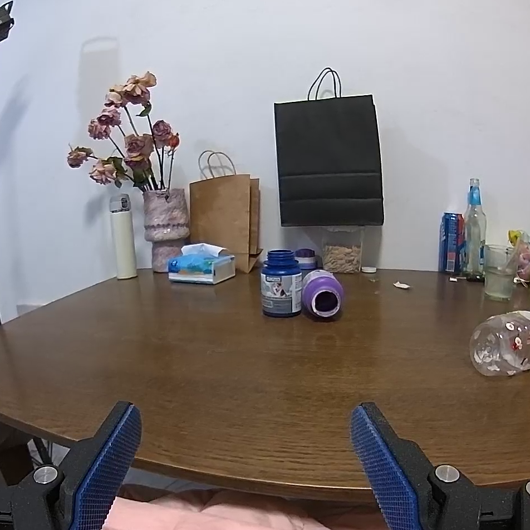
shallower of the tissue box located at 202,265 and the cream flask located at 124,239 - The tissue box.
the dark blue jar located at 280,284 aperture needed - 6.4 cm.
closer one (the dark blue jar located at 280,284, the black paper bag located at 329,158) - The dark blue jar.
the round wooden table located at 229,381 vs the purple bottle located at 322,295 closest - The round wooden table.
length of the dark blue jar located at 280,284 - 10.3 cm.
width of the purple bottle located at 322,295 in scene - 6.1 cm.
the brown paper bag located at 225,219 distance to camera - 88.7 cm.
